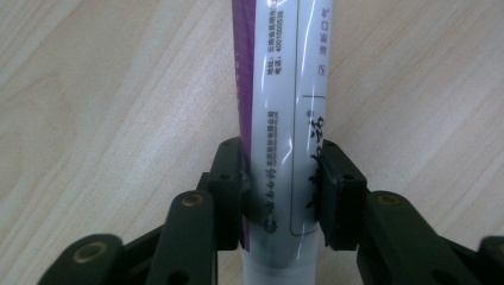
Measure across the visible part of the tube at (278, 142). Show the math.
Real size ≈ 2.3 cm
Edge pixels: (241, 142), (321, 142)
Size in the image = 321 - 241 = 80 px
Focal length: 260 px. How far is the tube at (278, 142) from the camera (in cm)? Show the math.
Depth = focal length · real size / size in the image = 260 · 2.3 / 80 = 7.5 cm
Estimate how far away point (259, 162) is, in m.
0.073
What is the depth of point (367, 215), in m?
0.065
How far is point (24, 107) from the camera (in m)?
0.110
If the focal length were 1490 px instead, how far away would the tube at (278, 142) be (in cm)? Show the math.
Depth = focal length · real size / size in the image = 1490 · 2.3 / 80 = 42.8 cm
